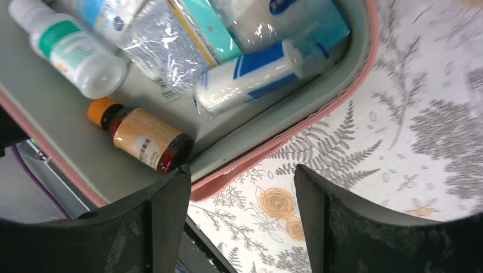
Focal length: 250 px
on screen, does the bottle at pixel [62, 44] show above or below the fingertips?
The bottle at pixel [62, 44] appears above the fingertips in the camera image.
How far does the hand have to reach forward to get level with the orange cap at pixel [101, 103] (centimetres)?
Estimated 9.3 centimetres.
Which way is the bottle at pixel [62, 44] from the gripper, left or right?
Left, I think.
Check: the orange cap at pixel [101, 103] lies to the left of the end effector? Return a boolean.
True
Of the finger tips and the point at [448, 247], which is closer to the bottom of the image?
The point at [448, 247] is nearer the bottom of the image than the finger tips.
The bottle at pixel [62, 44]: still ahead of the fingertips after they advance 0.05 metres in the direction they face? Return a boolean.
True
